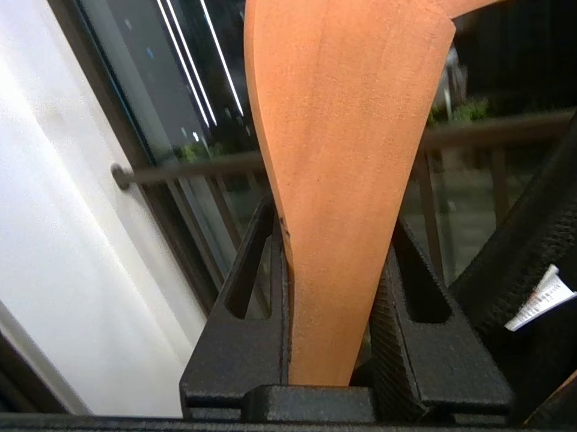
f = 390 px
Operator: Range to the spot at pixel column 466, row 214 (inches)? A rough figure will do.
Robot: 29 inches
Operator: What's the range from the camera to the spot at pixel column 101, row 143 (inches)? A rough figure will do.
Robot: 42 inches
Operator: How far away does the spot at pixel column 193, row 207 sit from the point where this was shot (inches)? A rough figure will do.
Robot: 44 inches
